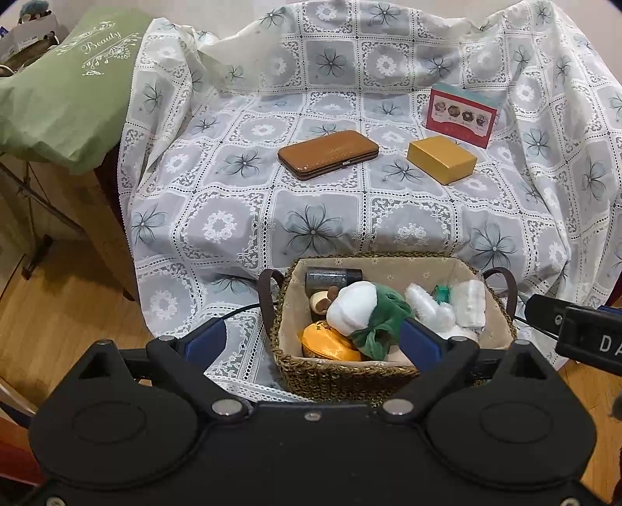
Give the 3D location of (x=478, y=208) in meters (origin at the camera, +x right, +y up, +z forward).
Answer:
(0.231, 0.064, 0.358)

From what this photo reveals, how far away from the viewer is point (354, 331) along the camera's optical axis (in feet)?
0.856

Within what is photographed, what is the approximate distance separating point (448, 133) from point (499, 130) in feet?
0.437

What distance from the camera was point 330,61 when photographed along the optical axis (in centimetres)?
53.3

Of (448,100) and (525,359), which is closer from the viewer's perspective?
(525,359)

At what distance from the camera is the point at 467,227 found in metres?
0.344

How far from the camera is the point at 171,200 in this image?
384 mm

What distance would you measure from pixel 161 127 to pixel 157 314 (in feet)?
1.126

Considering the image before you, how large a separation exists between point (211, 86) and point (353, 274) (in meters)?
0.567

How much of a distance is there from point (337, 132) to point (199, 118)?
30.7cm

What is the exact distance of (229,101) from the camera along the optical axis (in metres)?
0.603

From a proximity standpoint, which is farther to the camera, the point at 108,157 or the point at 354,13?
the point at 354,13

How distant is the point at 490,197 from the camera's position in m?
0.374

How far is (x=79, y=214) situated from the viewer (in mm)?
559

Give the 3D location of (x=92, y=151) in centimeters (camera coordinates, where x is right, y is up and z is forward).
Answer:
(-33.1, 15.4, 31.8)

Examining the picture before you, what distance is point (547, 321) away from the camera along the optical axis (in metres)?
0.113

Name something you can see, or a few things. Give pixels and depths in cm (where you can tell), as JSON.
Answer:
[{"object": "yellow box", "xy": [441, 158], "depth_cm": 39.5}, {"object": "dark tube", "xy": [331, 277], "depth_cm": 35.3}, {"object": "green bag", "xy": [65, 90]}, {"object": "flowered lace cloth", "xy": [311, 230]}, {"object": "woven basket", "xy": [342, 380], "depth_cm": 21.8}, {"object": "brown wallet case", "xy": [329, 154], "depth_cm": 41.9}]

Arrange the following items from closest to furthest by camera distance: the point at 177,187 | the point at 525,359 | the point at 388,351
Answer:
the point at 525,359, the point at 388,351, the point at 177,187
